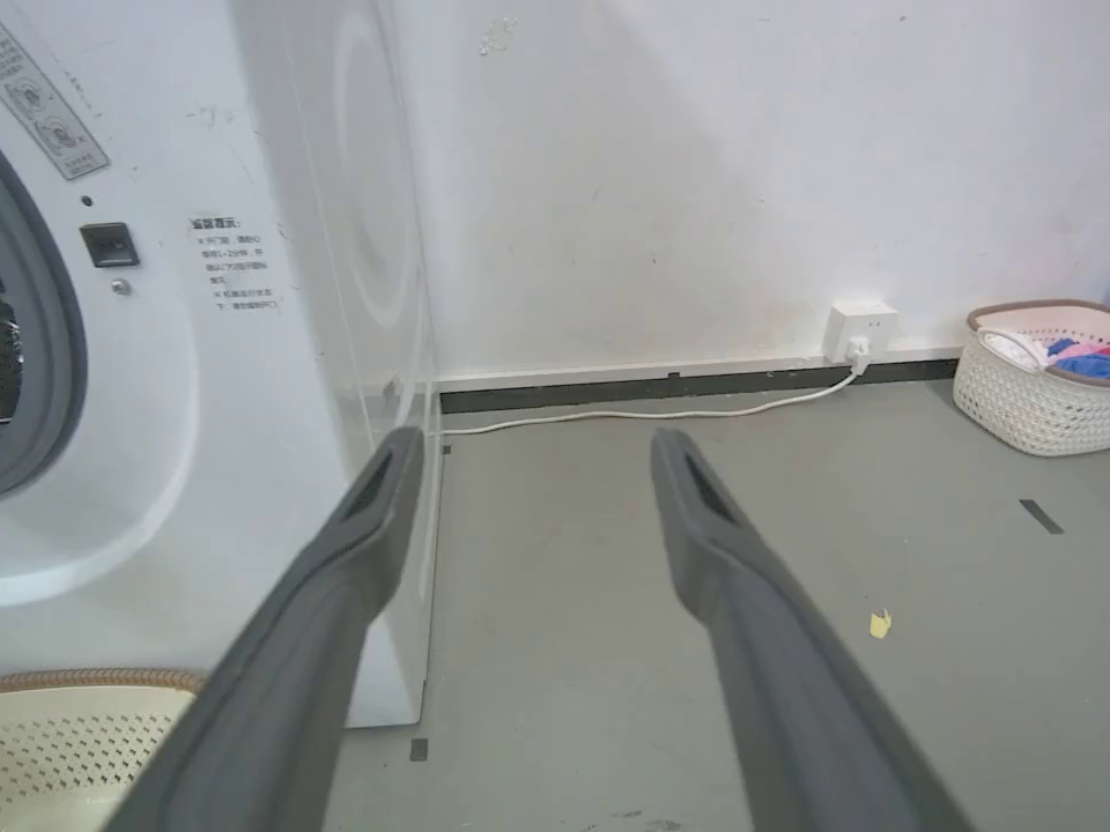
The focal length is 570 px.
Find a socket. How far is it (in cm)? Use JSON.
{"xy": [861, 319], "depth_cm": 88.8}
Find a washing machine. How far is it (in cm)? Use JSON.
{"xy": [111, 325], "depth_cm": 30.2}
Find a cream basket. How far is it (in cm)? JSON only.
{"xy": [1062, 414], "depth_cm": 76.7}
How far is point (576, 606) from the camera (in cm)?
65.3
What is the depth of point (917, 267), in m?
0.88
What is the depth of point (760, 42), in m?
0.70
